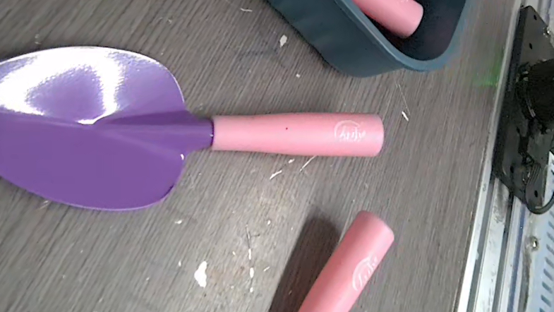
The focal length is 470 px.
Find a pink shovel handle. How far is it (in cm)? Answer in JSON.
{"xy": [367, 240], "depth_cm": 26.3}
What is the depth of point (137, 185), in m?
0.221
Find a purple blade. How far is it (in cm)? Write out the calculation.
Position in the image: (75, 123)
Edge pixels: (71, 47), (71, 204)
Size in pixels = 204 − 47 = 157 px
Actual size ≈ 6.4 cm
Depth = focal length × actual size / size in pixels = 470 × 6.4 / 157 = 19.2 cm
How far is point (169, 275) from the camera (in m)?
0.228
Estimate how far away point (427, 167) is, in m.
0.365
